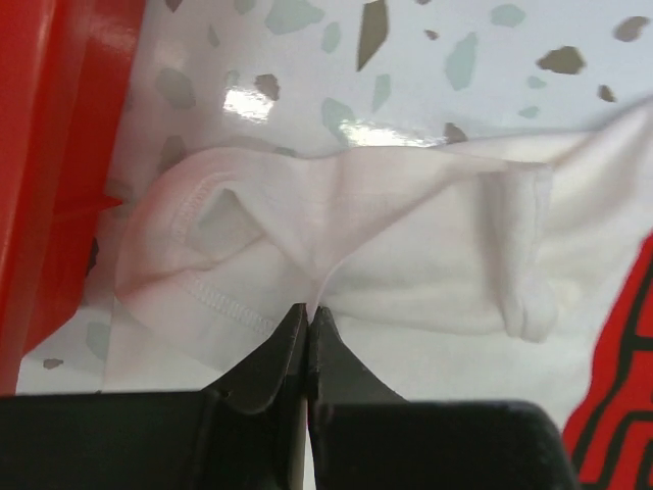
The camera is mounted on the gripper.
(1) Along the optical axis, what's the offset from the surface at <63, 279> to the surface at <567, 144>? No need to be exact. Answer in a sentence.
Solution: With the surface at <63, 279> set to zero depth, the surface at <567, 144> sits at 0.02 m.
(2) The surface at <620, 69> and the surface at <549, 165>: distance? No need to be exact. Answer in a sentence.
Solution: In the real scene, the surface at <620, 69> and the surface at <549, 165> are separated by 0.05 m, point to point.
(3) How much distance separates the camera from the surface at <592, 153>? No need to be exact. Answer in a sentence.
Solution: Relative to the camera, the surface at <592, 153> sits at a depth of 0.16 m.
